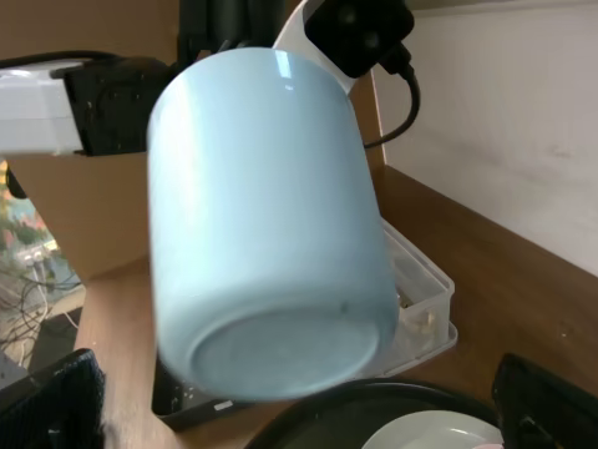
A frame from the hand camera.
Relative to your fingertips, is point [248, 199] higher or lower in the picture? higher
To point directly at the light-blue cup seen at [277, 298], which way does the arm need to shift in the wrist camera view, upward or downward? up
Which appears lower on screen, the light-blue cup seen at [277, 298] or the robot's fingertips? the robot's fingertips
